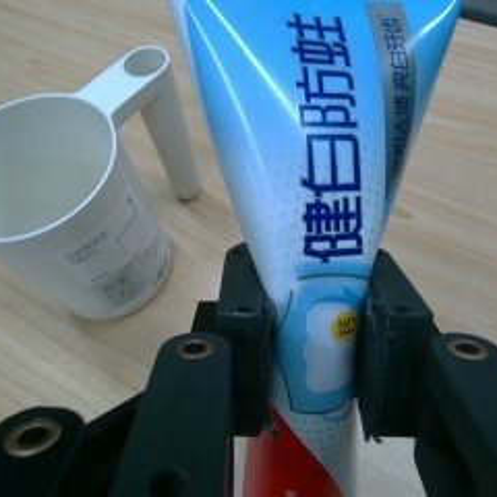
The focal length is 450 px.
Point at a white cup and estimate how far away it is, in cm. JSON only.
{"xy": [40, 195], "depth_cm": 22.3}
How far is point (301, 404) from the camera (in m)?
0.087
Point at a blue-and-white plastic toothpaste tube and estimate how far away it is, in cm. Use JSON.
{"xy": [315, 69], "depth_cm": 7.4}
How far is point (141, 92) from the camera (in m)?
0.193
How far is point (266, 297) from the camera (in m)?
0.084
